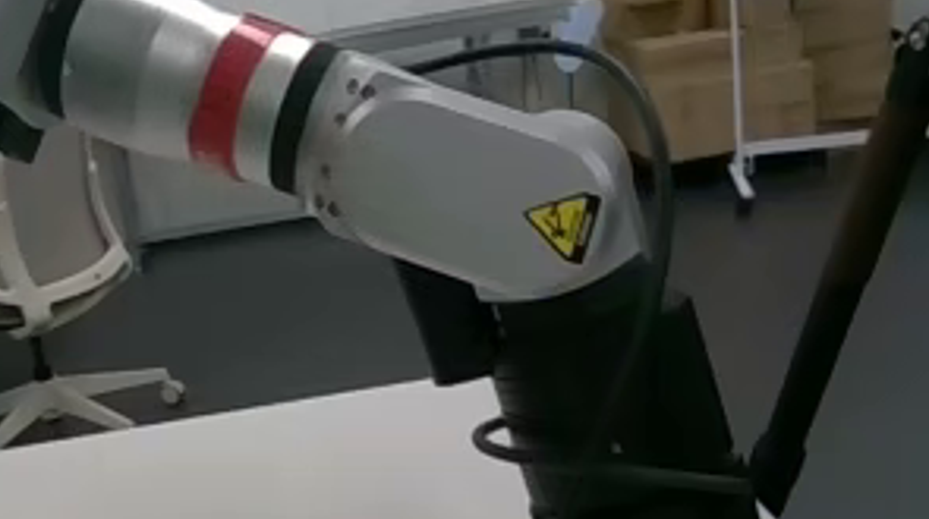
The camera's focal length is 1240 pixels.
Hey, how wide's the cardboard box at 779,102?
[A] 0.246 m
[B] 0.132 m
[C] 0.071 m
A
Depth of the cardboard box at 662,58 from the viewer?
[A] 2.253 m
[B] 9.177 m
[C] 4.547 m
C
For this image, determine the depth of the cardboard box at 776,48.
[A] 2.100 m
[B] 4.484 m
B
